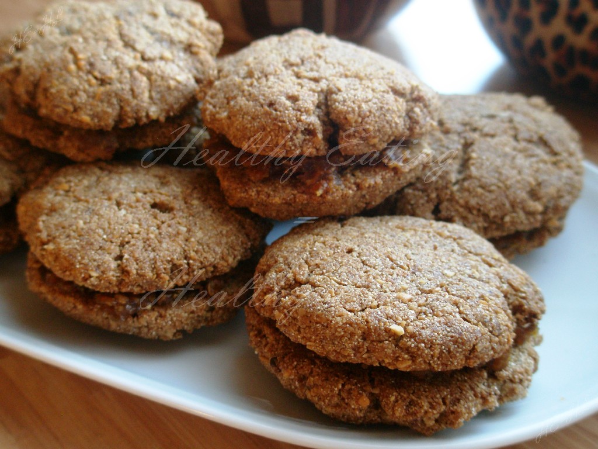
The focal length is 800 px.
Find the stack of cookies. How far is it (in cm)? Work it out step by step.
Pixel: (394, 320)
Opposite edges: (253, 298), (538, 341)
Size in pixels = √((538 − 253)² + (341 − 298)²) = 288 px
True size ≈ 6.0 cm
Distance from the camera = focal length × true size ÷ size in pixels = 800 × 6.0 ÷ 288 = 16.7 cm
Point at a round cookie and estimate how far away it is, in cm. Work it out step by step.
Pixel: (391, 386)
Opposite edges: (262, 362), (522, 396)
Size in pixels = √((522 − 262)² + (396 − 362)²) = 262 px
True size ≈ 5.4 cm
Distance from the camera = focal length × true size ÷ size in pixels = 800 × 5.4 ÷ 262 = 16.5 cm
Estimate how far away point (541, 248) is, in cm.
21.5
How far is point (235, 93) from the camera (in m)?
0.18
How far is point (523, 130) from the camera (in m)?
0.22
